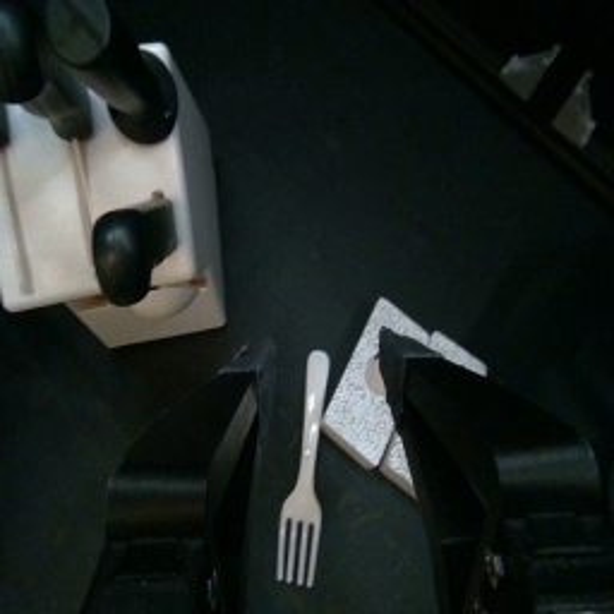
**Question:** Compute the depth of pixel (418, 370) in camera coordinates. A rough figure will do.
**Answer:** 110 millimetres

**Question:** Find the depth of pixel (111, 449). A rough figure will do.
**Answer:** 237 millimetres

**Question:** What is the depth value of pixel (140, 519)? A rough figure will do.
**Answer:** 70 millimetres

